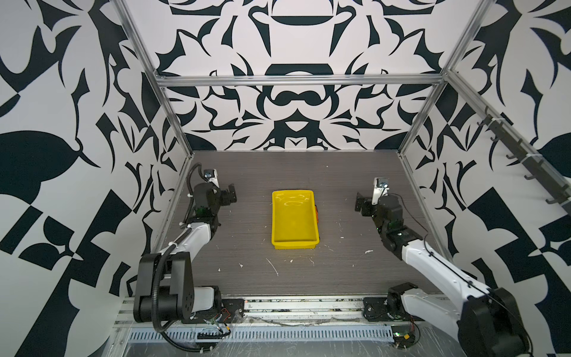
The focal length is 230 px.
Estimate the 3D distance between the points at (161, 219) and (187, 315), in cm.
70.1
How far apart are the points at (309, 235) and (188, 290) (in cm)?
55.6
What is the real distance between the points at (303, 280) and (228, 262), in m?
0.29
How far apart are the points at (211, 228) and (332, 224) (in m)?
0.52
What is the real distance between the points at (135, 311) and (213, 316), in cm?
33.0
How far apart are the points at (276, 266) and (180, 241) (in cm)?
43.9
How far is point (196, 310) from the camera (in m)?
0.59
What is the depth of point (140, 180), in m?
0.88
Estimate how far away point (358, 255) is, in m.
0.88
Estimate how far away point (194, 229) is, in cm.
59.0
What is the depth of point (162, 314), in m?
0.42
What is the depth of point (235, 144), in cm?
124.8
